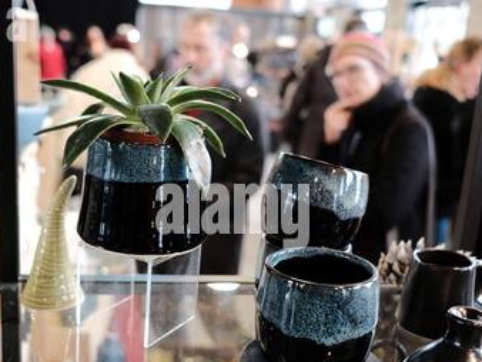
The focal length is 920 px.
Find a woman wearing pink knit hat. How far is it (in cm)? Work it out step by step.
Position in the image: (380, 144)
Edge pixels: (354, 36), (402, 238)
Span in the image = √((402 − 354)² + (238 − 36)²) = 208 px
True span ≈ 74.6 cm
Depth = focal length × true span ÷ span in the image = 920 × 74.6 ÷ 208 = 330.0 cm
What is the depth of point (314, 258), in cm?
167.0
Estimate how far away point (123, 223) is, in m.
1.690
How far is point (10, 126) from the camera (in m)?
1.807
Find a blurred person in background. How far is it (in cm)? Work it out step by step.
Position in the image: (238, 147)
Edge pixels: (207, 13), (236, 272)
Span in the image = √((236 − 207)² + (272 − 13)²) = 261 px
True span ≈ 95.5 cm
Depth = focal length × true span ÷ span in the image = 920 × 95.5 ÷ 261 = 336.6 cm
